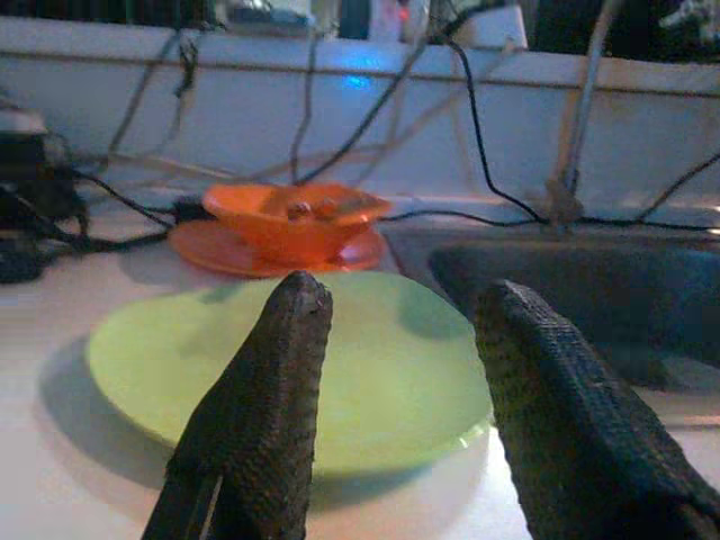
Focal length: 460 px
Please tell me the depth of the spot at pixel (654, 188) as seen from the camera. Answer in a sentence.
The spot at pixel (654, 188) appears at a camera distance of 0.726 meters.
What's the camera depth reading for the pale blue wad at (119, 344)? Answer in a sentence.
I can't find the pale blue wad in this picture.
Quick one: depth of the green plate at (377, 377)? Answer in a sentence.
In this image, the depth of the green plate at (377, 377) is roughly 0.265 meters.
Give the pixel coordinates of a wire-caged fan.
No wire-caged fan in view, so I can't say.
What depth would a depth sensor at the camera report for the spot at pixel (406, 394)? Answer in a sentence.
The camera sees the spot at pixel (406, 394) at a depth of 0.247 meters.
